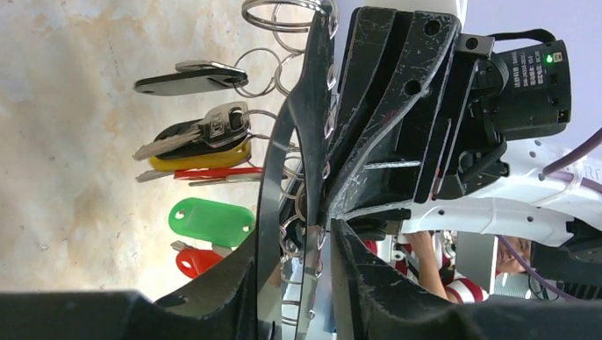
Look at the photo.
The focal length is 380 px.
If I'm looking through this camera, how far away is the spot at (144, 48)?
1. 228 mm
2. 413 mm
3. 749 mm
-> 1.
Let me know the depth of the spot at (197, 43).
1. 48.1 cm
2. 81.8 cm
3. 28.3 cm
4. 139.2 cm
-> 3.
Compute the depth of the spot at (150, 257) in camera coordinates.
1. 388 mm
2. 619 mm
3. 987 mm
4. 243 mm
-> 4.
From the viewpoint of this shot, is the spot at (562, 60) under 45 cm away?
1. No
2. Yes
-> 2.
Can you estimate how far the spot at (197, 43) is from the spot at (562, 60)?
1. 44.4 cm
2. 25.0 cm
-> 2.
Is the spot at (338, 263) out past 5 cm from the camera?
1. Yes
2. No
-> 1.
